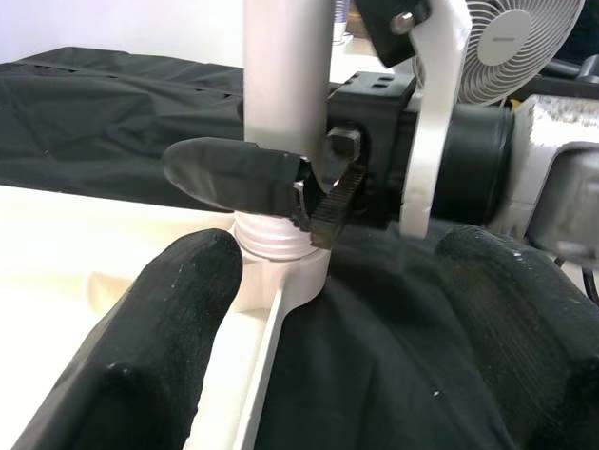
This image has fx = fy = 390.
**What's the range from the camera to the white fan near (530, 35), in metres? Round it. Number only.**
0.41

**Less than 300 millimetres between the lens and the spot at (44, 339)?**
Yes

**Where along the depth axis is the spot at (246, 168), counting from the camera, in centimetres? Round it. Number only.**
13

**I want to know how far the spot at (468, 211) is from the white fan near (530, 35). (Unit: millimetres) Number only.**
389

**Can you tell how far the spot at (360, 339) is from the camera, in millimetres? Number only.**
184

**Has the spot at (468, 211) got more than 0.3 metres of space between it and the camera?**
No

